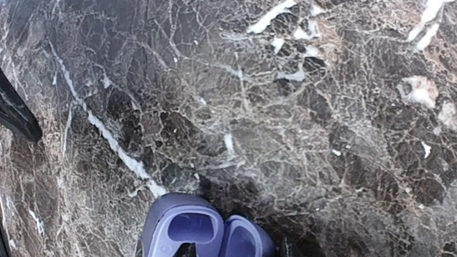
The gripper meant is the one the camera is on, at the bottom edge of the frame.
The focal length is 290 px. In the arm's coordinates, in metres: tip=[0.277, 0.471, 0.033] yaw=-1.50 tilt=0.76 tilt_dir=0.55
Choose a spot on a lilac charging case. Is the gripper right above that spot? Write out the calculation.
Lilac charging case: pixel (236, 251)
Where the gripper would land: (237, 256)
Gap right in the image ≈ -0.001 m
Gap up in the image ≈ 0.001 m
Image right, in the arm's axes = (cos(yaw), sin(yaw)) = (cos(-1.50), sin(-1.50)) = (0.071, -0.997)
Image up, in the arm's axes = (-sin(yaw), cos(yaw)) = (0.997, 0.071)
Move = gap right * image right + gap up * image up = -0.001 * (0.071, -0.997) + 0.001 * (0.997, 0.071) = (0.001, 0.001) m
New position = tip + move = (0.277, 0.471) + (0.001, 0.001) = (0.278, 0.472) m
Length of the move = sqrt(0.001^2 + 0.001^2) = 0.001 m
Lined up (within 0.02 m)? 0.001 < 0.02, so yes
